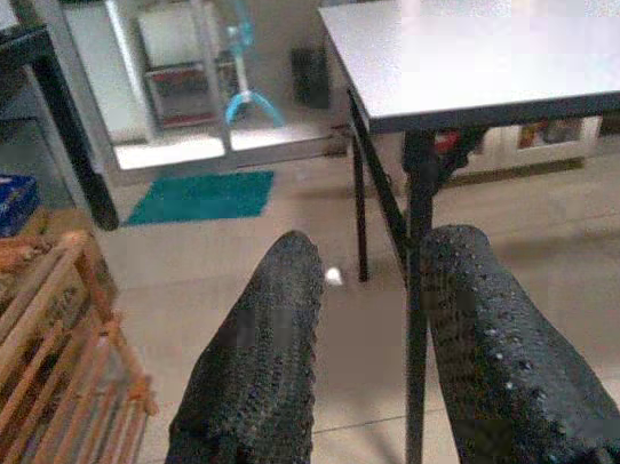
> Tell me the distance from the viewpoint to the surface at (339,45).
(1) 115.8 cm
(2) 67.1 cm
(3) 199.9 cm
2
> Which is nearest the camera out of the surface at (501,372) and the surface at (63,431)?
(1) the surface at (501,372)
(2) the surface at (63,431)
1
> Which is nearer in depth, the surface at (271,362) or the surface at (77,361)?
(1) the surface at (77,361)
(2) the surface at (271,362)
2
